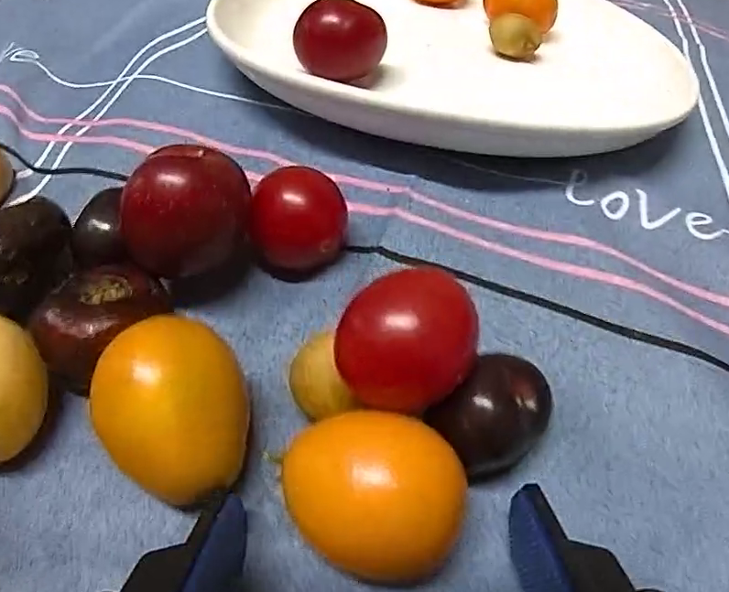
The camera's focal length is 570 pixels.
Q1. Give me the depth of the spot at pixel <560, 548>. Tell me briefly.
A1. Close to 3.4 in.

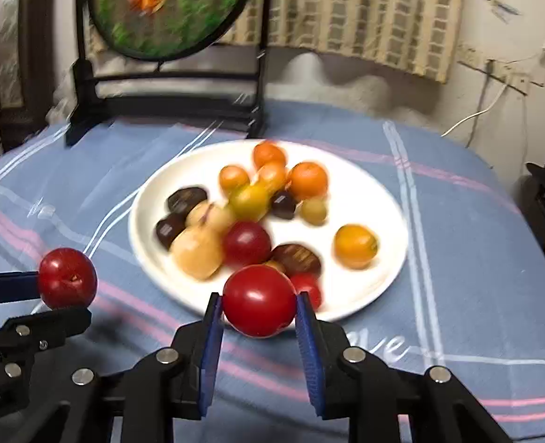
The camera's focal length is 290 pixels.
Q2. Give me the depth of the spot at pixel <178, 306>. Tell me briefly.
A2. Close to 8.1 in.

